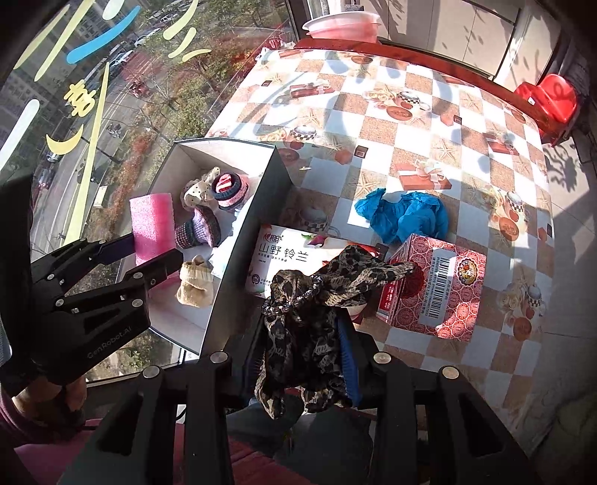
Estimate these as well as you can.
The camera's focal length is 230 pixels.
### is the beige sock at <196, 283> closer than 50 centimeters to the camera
Yes

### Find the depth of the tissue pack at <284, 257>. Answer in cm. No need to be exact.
That's 27 centimeters.

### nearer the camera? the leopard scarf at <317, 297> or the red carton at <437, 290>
The leopard scarf is nearer the lens.

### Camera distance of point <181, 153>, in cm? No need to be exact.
It's roughly 34 centimeters from the lens.

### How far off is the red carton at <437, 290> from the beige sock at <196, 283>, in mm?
Roughly 308 millimeters.

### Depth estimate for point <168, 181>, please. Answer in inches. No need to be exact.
Maybe 13 inches.

